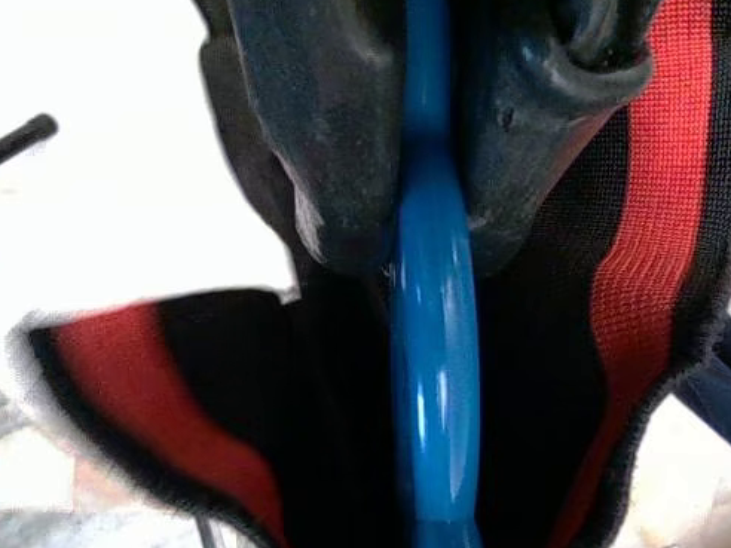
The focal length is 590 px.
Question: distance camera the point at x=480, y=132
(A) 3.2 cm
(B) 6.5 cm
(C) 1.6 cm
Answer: (B) 6.5 cm

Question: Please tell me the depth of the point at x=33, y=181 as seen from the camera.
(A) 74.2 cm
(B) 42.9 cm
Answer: (A) 74.2 cm

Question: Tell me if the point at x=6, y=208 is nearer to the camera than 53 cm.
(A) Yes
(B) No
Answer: (B) No

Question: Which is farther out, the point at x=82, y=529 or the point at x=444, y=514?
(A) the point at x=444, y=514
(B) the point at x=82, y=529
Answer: (B) the point at x=82, y=529

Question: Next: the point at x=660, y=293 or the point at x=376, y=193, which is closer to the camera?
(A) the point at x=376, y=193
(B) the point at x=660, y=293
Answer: (A) the point at x=376, y=193

